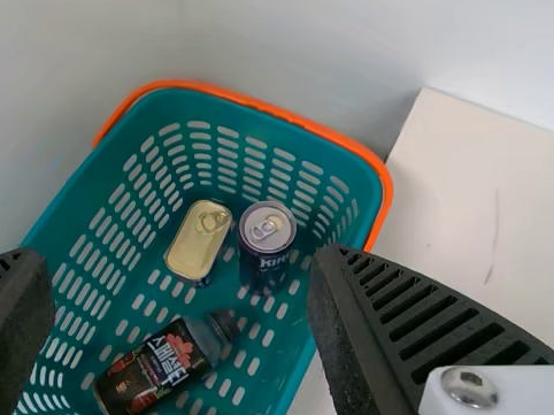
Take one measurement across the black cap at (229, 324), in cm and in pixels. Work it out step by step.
True size ≈ 3.5 cm
Edges: (219, 310), (237, 335)
Size in the image = √((237 − 219)² + (335 − 310)²) = 31 px
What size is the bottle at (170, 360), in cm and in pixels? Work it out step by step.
True size ≈ 16.7 cm
Edges: (100, 407), (233, 319)
Size in the image = √((233 − 100)² + (407 − 319)²) = 159 px
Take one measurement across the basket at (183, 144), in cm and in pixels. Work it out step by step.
True size ≈ 25.3 cm
Edges: (25, 242), (305, 369)
Size in the image = √((305 − 25)² + (369 − 242)²) = 307 px
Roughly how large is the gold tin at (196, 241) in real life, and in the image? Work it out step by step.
True size ≈ 9.9 cm
Edges: (183, 277), (212, 203)
Size in the image = √((212 − 183)² + (277 − 203)²) = 79 px
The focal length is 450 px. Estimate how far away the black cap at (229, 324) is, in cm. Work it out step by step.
Depth = focal length × true size / size in the image = 450 × 3.5 / 31 = 50.8 cm
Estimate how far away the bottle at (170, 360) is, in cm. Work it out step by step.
Depth = focal length × true size / size in the image = 450 × 16.7 / 159 = 47.3 cm
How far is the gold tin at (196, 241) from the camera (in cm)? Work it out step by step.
Depth = focal length × true size / size in the image = 450 × 9.9 / 79 = 56.4 cm
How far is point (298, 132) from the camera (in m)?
0.452
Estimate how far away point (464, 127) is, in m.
0.483
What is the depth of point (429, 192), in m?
0.453
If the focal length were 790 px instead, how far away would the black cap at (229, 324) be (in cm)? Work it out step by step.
Depth = focal length × true size / size in the image = 790 × 3.5 / 31 = 89.2 cm
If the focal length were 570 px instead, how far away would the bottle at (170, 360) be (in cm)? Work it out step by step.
Depth = focal length × true size / size in the image = 570 × 16.7 / 159 = 59.9 cm
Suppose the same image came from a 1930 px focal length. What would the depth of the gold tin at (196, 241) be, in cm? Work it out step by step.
Depth = focal length × true size / size in the image = 1930 × 9.9 / 79 = 241.9 cm
